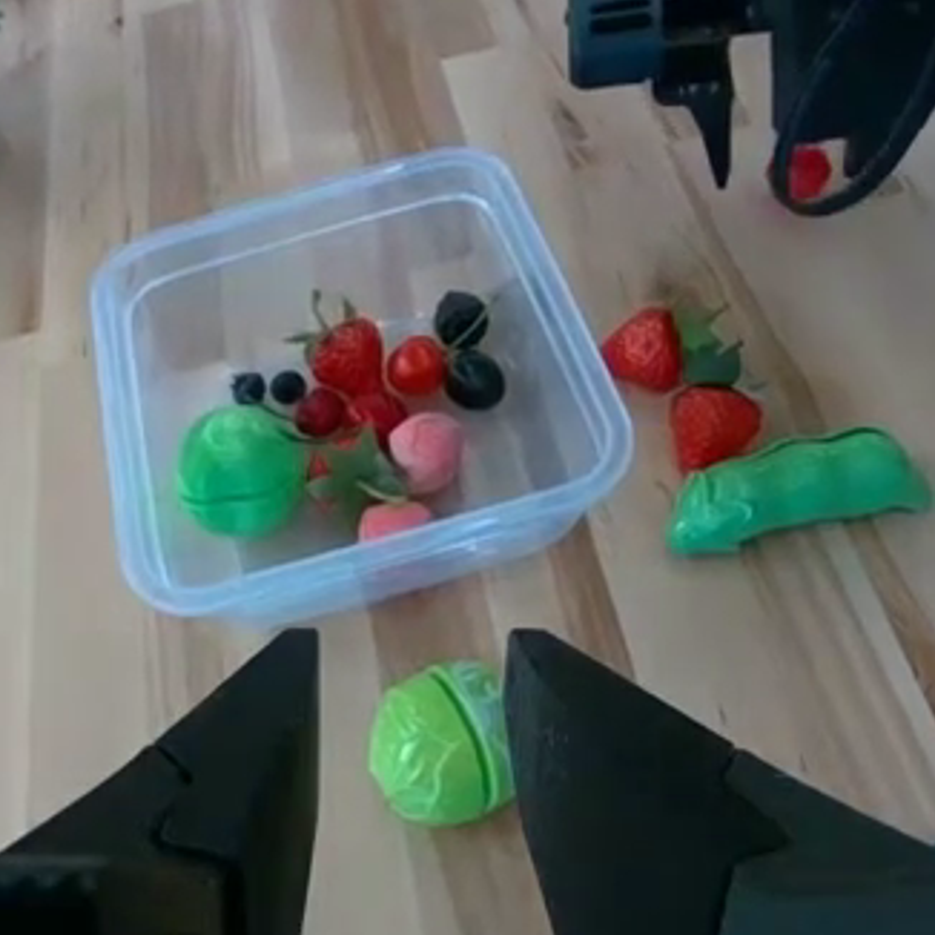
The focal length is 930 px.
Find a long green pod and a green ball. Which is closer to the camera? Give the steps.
Long green pod: pixel (838, 477), depth ≈ 32.3 cm
Green ball: pixel (437, 732), depth ≈ 29.1 cm
Depths: 29.1 < 32.3
Closer: green ball
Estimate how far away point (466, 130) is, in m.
0.481
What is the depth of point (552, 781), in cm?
8.9
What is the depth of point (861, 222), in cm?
41.6
